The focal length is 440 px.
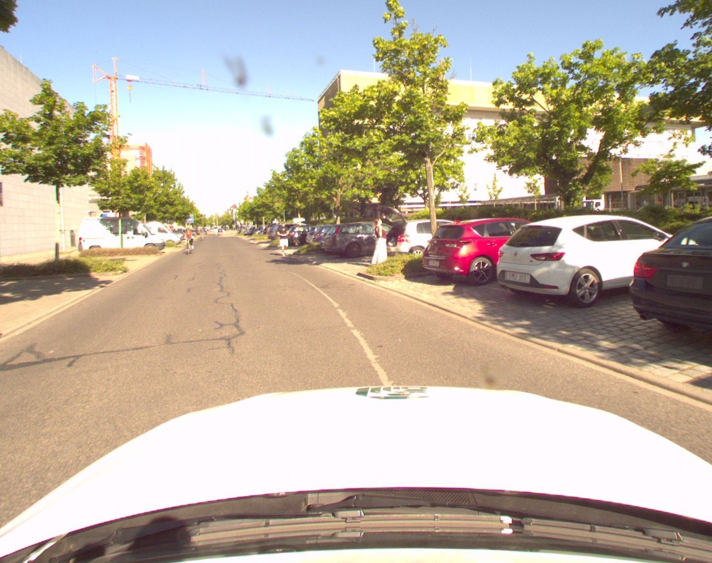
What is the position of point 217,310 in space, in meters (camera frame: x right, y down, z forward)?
(-2.59, 0.50, 8.66)

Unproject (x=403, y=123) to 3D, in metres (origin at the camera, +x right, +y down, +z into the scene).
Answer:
(1.38, -4.50, 12.11)

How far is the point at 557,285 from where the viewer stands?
6.94 m

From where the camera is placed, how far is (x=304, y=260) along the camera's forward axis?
20.2m

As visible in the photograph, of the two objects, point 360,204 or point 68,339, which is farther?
point 360,204

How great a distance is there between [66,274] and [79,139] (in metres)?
4.95

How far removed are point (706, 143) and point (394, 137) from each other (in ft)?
34.2

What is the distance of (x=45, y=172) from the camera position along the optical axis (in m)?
16.2

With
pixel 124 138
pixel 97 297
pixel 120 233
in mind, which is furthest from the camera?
pixel 120 233

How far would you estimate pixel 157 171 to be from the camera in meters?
46.9

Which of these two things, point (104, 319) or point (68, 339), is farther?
point (104, 319)

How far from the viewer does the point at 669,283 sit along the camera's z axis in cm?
481

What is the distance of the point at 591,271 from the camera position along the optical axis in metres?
7.21

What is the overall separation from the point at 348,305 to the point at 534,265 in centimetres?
350

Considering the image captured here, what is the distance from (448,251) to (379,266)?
3.31 metres

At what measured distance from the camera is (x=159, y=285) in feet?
45.0

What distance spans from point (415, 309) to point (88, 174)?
15.4 m

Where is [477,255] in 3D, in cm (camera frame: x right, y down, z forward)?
(274, -59, 967)

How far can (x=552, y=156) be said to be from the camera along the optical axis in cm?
1882

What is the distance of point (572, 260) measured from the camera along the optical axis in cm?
691

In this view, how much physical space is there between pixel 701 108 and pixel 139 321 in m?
15.5

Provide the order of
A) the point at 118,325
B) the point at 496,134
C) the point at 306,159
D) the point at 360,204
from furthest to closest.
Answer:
the point at 360,204 > the point at 306,159 > the point at 496,134 > the point at 118,325

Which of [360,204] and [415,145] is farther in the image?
[360,204]
